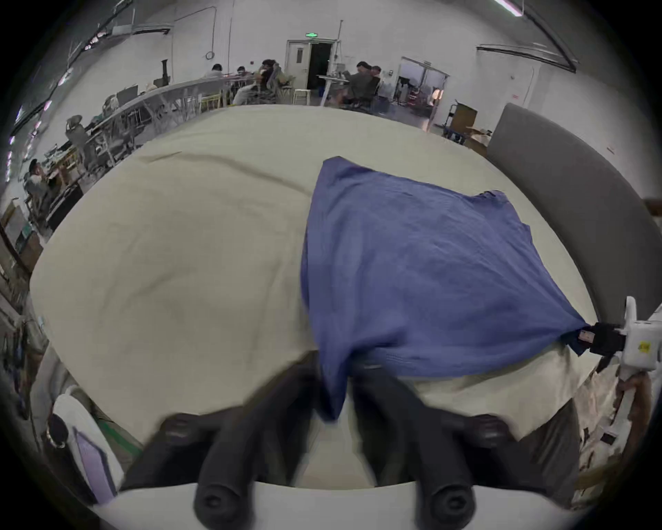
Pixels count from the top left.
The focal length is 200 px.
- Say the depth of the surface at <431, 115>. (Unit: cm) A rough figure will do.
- It's about 500 cm away.
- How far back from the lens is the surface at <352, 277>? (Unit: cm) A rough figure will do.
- Somewhere near 18 cm.
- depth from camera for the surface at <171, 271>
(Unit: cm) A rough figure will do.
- Roughly 18 cm.
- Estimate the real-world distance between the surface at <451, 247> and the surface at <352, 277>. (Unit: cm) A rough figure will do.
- I get 18 cm.
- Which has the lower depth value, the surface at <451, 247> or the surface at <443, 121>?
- The nearer one is the surface at <451, 247>.
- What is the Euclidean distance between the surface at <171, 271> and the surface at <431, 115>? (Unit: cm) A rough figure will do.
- Close to 806 cm.
